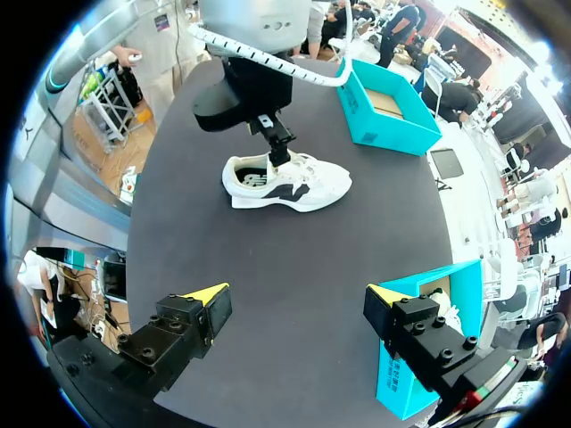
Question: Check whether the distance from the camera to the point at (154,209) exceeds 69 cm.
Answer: No.

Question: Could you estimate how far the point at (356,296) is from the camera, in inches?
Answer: Around 15.6 in.

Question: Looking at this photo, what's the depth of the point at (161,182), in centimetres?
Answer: Around 40.2 cm.

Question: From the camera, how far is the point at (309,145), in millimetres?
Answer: Around 498 mm.

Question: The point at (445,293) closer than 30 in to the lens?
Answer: Yes.

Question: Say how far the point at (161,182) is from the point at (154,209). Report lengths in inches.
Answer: Around 3.0 in.

